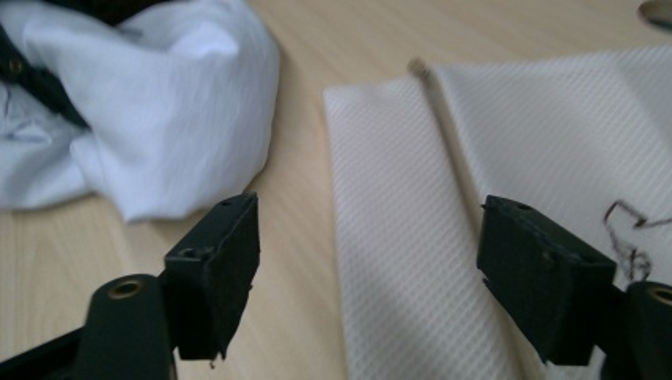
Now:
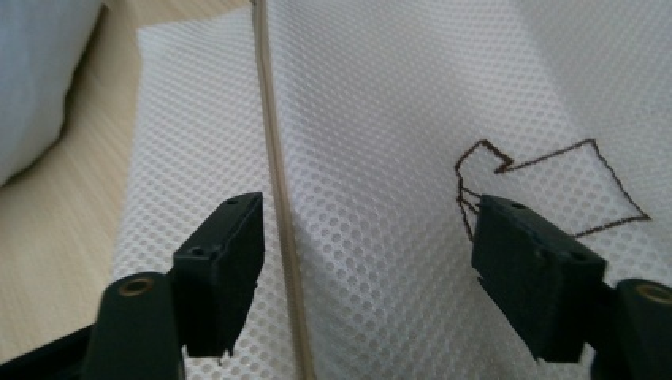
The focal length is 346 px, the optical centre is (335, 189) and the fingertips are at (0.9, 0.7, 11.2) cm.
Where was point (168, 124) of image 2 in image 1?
[355, 166]
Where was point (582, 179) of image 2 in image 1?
out of view
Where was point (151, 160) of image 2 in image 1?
[347, 193]
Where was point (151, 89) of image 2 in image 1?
[338, 139]
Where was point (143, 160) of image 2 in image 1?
[341, 193]
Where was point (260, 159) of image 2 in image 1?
[440, 199]
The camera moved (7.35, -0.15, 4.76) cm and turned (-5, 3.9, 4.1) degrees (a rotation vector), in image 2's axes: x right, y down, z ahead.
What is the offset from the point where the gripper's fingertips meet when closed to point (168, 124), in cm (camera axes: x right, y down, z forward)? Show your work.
Match in image 1: (355, 166)
Lens distortion: small
With the camera's turn undone = (355, 166) rotated by (5, -3.9, -4.1) degrees = (329, 135)
Disparity in x = 329 - 168 = 161 px
Pixels from centre = 329 - 335 = -6 px
Depth = (focal length * move right - pixels from centre * move ahead) / disparity = (346 * 7.35 - (-6) * 4.76) / 161 = (2543.1 - (-28.56)) / 161 = 2571.66 / 161 = 16.0 cm
Right of the camera = (x - centre x) * depth / focal length = (168 - 335) * 16.0 / 346 = -7.7 cm
Down from the camera = (y - centre y) * depth / focal length = (124 - 189) * 16.0 / 346 = -3.0 cm
Offset = (right, down, depth) - fingertips = (-7.7, -3.0, 16.0) - (0.9, 0.7, 11.2) = (-8.6, -3.7, 4.8) cm
Would closing now pinch that exact spot? no
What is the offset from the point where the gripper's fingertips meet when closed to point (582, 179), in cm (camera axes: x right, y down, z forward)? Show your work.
Match in image 1: out of view, so can't triangulate
Estimated depth ≈ 12.7 cm
Right of the camera = (x - centre x) * depth / focal length = (582 - 335) * 12.7 / 346 = 9.1 cm
Down from the camera = (y - centre y) * depth / focal length = (179 - 189) * 12.7 / 346 = -0.4 cm
Offset = (right, down, depth) - fingertips = (9.1, -0.4, 12.7) - (0.9, 0.7, 11.2) = (8.2, -1.1, 1.5) cm
Would closing now pinch that exact spot? no
